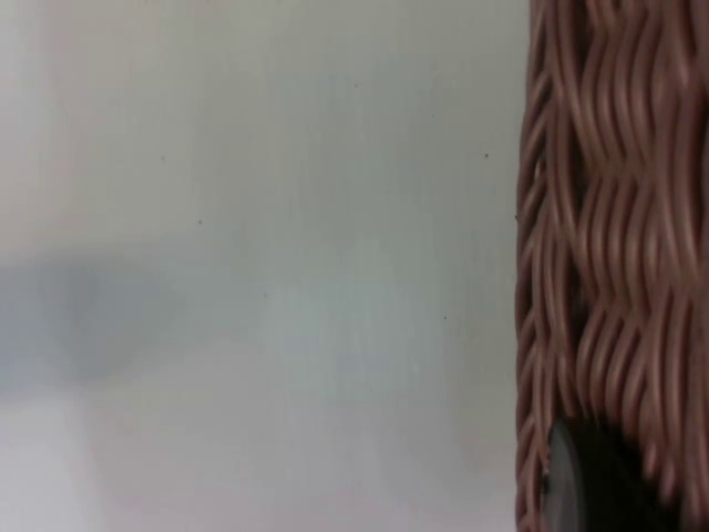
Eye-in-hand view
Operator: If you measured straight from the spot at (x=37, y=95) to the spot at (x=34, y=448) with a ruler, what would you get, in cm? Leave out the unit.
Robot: 10.2
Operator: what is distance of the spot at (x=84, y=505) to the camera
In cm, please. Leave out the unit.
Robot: 21.1
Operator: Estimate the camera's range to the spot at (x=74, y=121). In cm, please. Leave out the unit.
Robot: 19.7
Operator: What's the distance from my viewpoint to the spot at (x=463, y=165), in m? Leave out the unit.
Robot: 0.256
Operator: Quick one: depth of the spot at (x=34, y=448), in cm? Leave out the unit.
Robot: 20.3
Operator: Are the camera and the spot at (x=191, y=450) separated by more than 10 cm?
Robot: Yes.
